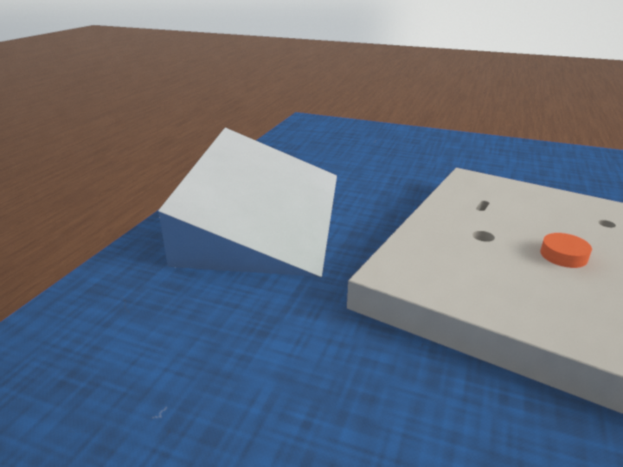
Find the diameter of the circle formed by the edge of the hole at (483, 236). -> 0.014 metres.
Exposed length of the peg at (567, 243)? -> 0.008 metres.
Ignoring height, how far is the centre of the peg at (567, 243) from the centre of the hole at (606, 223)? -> 0.060 metres.
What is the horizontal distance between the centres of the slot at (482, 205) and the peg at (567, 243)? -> 0.071 metres.
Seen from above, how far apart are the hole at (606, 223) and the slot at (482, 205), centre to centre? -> 0.079 metres.
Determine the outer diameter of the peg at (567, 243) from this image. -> 0.026 metres.
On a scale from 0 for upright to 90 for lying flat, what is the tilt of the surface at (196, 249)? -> 0°.
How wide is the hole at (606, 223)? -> 0.011 metres.
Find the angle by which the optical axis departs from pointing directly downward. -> 60°.
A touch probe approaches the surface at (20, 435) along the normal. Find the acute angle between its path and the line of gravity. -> 0°.
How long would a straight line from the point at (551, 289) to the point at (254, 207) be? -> 0.190 metres.
